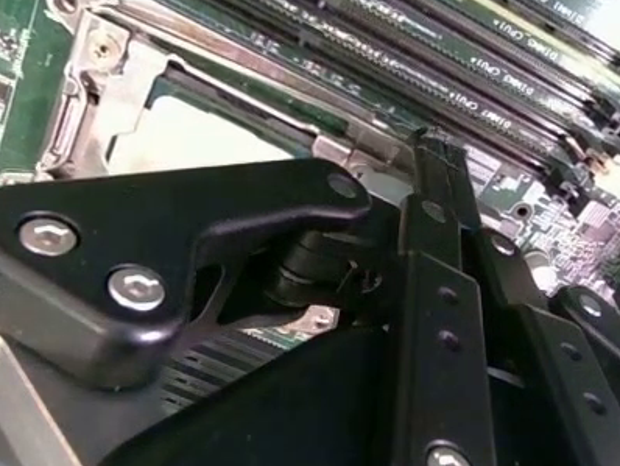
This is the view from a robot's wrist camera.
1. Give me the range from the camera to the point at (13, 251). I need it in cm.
approximately 7.4 centimeters
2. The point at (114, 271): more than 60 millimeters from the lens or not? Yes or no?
yes
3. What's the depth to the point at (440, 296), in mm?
approximately 93 millimeters
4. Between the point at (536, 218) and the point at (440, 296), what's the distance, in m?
approximately 0.084 meters
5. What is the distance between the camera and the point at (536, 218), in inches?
approximately 6.5 inches
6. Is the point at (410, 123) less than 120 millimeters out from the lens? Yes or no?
no
